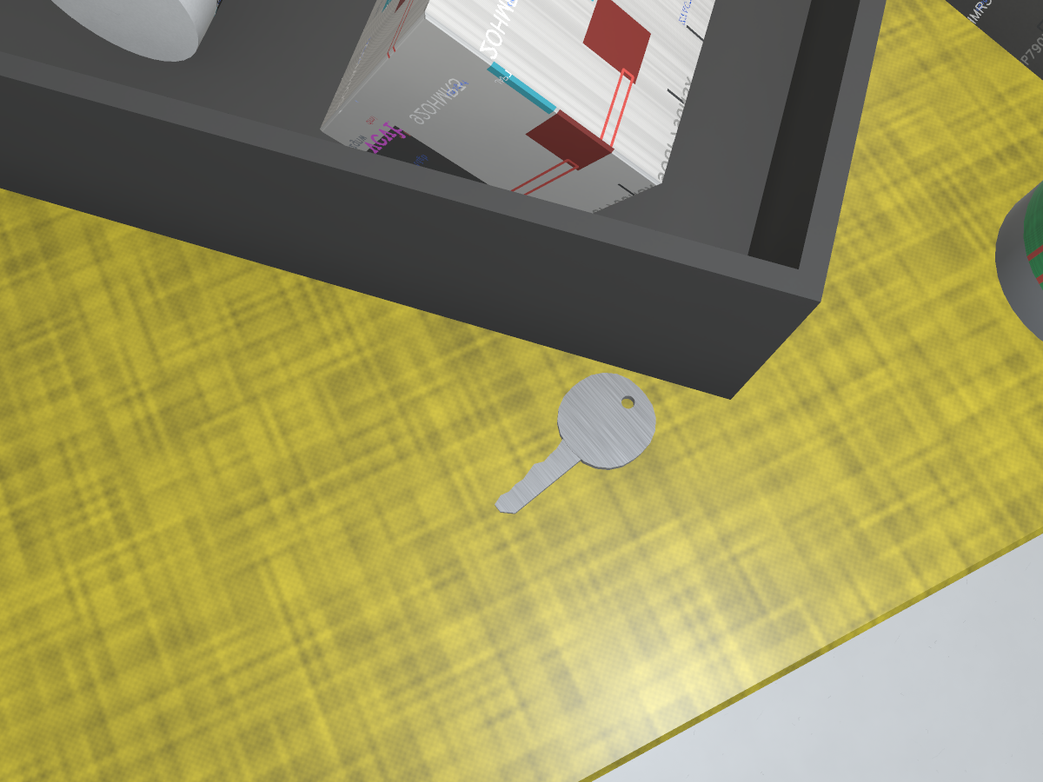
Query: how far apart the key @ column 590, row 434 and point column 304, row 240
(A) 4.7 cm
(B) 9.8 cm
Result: B
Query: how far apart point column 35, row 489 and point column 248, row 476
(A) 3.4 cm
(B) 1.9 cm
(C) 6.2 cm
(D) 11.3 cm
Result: C
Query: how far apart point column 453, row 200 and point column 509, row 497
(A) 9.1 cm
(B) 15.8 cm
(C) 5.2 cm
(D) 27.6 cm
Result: A
